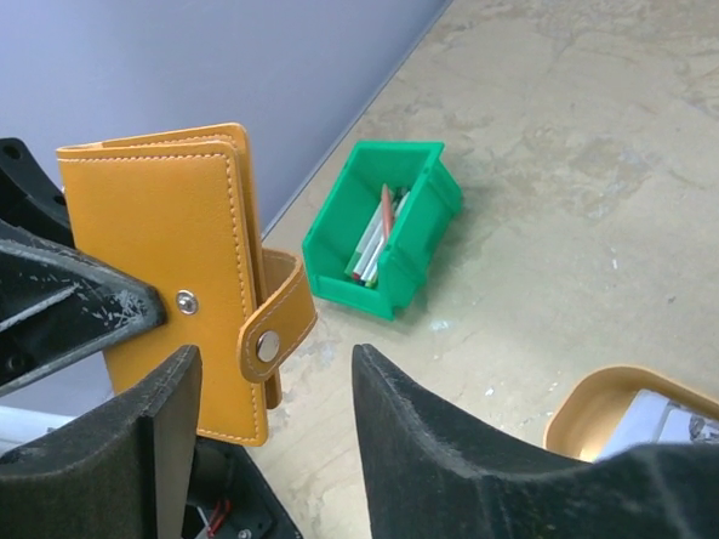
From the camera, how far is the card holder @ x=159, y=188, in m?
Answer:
Roughly 0.16 m from the viewpoint.
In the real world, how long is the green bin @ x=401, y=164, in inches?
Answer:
close to 7 in
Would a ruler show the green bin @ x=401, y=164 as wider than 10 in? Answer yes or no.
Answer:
no
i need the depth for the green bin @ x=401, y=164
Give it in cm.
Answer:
Depth: 58 cm.
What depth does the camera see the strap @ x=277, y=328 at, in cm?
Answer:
17 cm.
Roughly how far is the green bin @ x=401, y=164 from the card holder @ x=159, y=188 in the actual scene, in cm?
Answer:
Around 46 cm, point to point.
